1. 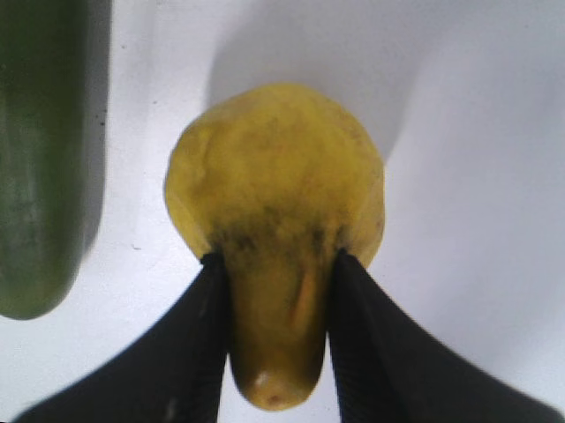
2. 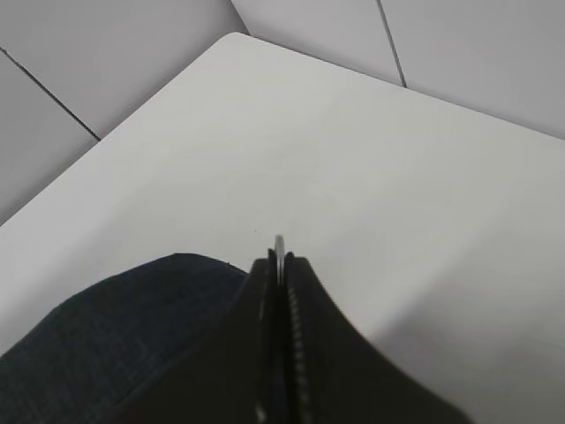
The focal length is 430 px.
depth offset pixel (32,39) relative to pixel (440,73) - 9 in.
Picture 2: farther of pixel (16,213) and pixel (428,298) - Pixel (16,213).
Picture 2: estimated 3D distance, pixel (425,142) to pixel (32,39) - 22 in.
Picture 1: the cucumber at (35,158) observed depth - 5 in.
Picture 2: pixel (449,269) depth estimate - 12 in.
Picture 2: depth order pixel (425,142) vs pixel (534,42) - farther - Pixel (425,142).
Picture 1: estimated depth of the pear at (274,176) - 4 in.
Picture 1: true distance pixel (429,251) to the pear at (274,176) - 4 in.
